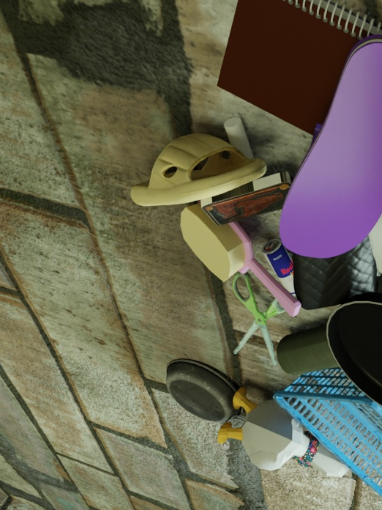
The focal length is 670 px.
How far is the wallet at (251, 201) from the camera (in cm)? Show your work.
Edge pixels: (202, 208), (291, 182)
Physical span across the line of sight ≈ 12.4 cm
Span in pixels = √((291 - 202)² + (208 - 182)²) = 93 px
Distance = focal length × physical span / span in pixels = 670 × 12.4 / 93 = 89.3 cm
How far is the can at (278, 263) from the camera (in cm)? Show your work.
Edge pixels: (266, 243), (294, 294)
Physical span across the line of sight ≈ 9.0 cm
Span in pixels = √((294 - 266)² + (294 - 243)²) = 58 px
Distance = focal length × physical span / span in pixels = 670 × 9.0 / 58 = 104.0 cm
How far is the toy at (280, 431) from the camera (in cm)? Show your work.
Edge pixels: (232, 400), (347, 474)
Physical span across the line of sight ≈ 26.8 cm
Span in pixels = √((347 - 232)² + (474 - 400)²) = 137 px
Distance = focal length × physical span / span in pixels = 670 × 26.8 / 137 = 131.1 cm
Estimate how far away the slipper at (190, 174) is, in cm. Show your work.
Edge pixels: (130, 197), (265, 163)
Physical span across the line of sight ≈ 18.1 cm
Span in pixels = √((265 - 130)² + (197 - 163)²) = 139 px
Distance = focal length × physical span / span in pixels = 670 × 18.1 / 139 = 87.2 cm
